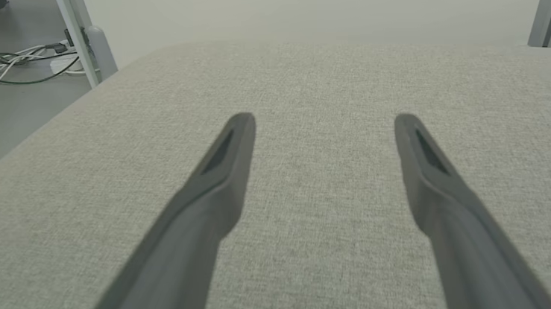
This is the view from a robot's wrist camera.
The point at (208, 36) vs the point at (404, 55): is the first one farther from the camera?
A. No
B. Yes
B
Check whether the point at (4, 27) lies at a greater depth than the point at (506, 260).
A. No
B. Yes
B
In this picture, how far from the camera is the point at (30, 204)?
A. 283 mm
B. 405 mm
A
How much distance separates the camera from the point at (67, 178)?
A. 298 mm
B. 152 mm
A
